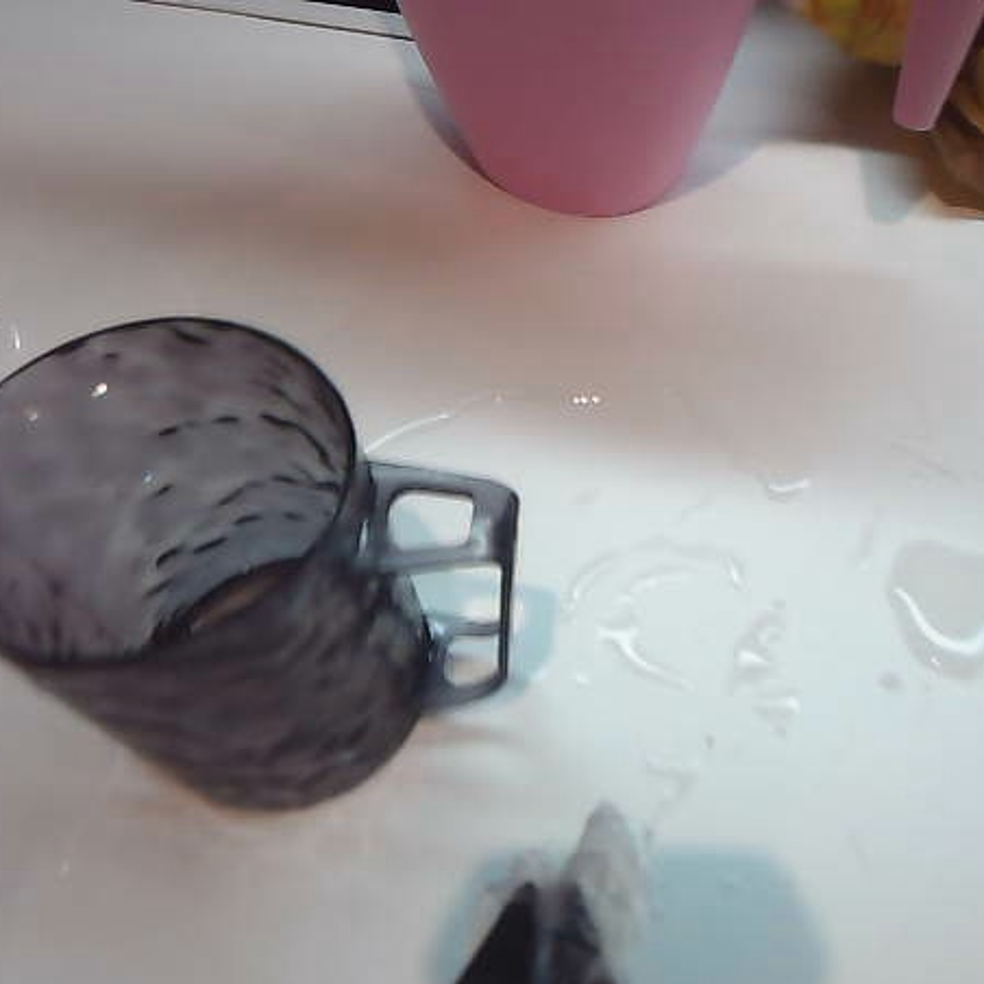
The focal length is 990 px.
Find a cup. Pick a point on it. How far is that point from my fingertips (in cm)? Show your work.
Where the fingertips would meet: at (549, 904), depth ≈ 9.6 cm
Cup: at (162, 506), depth ≈ 22.0 cm
Ahead = object depth − fingertip depth = 22.0 − 9.6 = 12.4 cm
Right of the fingertips ≈ -9.7 cm
Down from the fingertips ≈ -4.0 cm
Total distance = √(ahead² + right² + down²) = √(12.4² + (-9.7)² + (-4.0)²) = 16.2 cm
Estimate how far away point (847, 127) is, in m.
0.379
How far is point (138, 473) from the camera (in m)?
0.212
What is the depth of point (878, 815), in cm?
24.5
